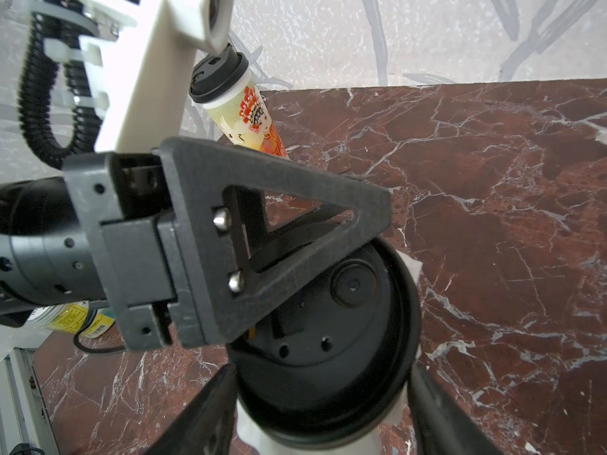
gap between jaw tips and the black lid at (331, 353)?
8 millimetres.
